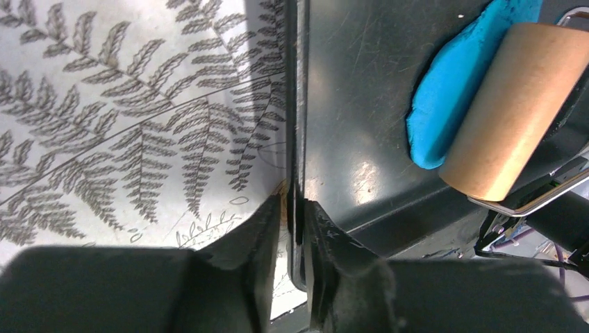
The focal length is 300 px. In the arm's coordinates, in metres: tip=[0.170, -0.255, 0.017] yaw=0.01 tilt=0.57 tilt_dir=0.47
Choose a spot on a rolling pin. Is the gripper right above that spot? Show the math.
Rolling pin: pixel (540, 62)
Where the gripper would land: (291, 207)
Error right in the picture: about 0.127 m
Error up in the picture: about 0.060 m
Picture right, in the arm's axes = (cos(yaw), sin(yaw)) = (cos(0.01), sin(0.01)) = (1.000, 0.010)
Picture up, in the arm's axes = (-sin(yaw), cos(yaw)) = (-0.010, 1.000)
Move = error right * picture right + error up * picture up = 0.127 * (1.000, 0.010) + 0.060 * (-0.010, 1.000) = (0.126, 0.061) m
Target = tip + move = (0.170, -0.255) + (0.126, 0.061) = (0.296, -0.194) m
Distance to move = sqrt(0.126^2 + 0.061^2) = 0.140 m
Lined up (within 0.02 m)? 0.140 >= 0.02, so no
